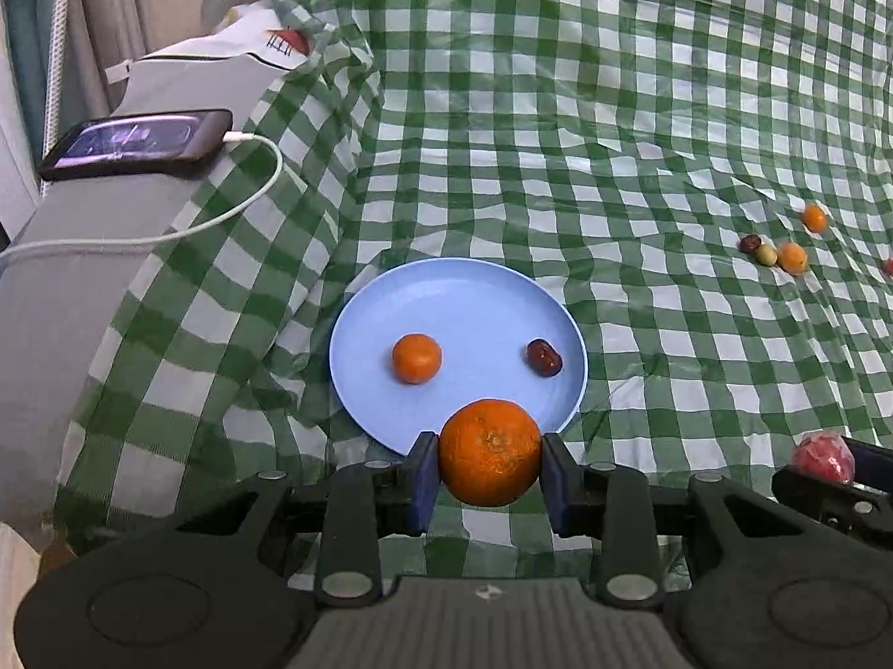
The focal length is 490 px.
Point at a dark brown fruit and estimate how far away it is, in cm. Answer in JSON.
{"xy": [544, 360], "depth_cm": 38.5}
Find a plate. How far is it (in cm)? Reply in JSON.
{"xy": [482, 310], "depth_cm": 42.3}
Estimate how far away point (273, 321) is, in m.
0.294
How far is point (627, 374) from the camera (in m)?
0.407
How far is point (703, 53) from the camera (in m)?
0.608
